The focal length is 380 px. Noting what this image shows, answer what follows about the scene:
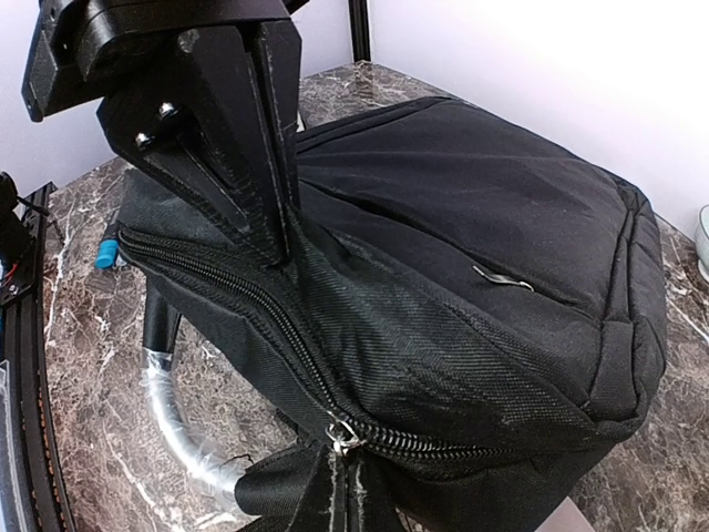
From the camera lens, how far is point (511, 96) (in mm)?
530

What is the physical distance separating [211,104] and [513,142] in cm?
28.6

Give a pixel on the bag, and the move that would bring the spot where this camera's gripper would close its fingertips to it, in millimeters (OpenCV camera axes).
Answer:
[465,221], offset (80, -82, 147)

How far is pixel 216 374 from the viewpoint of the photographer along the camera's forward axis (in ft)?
0.980

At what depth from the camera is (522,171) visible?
0.907ft

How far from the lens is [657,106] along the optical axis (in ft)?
1.089

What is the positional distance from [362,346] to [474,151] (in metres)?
0.252

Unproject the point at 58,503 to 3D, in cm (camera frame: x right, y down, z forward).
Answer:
(-24.6, 20.3, 21.7)

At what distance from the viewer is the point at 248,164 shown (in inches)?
4.15

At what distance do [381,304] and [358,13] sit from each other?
0.830m

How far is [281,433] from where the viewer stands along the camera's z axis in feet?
0.861

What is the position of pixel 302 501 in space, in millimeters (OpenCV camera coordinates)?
(-8, 47, 66)

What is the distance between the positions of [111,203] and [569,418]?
0.587 metres

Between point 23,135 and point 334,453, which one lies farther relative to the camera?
point 23,135

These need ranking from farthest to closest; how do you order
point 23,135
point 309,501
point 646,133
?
point 23,135
point 646,133
point 309,501

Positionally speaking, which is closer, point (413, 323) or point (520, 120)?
point (413, 323)

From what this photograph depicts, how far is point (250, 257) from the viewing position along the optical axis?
0.127m

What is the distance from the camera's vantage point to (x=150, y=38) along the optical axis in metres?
0.072
